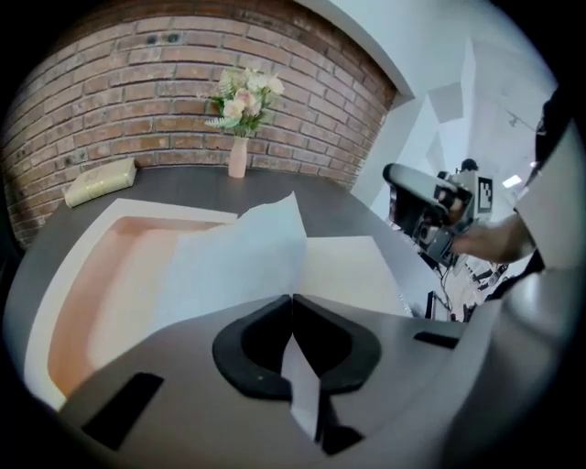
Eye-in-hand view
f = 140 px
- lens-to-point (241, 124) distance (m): 0.299
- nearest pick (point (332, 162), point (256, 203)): point (256, 203)
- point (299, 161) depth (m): 0.626
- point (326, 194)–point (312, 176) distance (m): 0.200
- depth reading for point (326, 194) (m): 0.550
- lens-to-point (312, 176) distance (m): 0.690
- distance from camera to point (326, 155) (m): 0.660
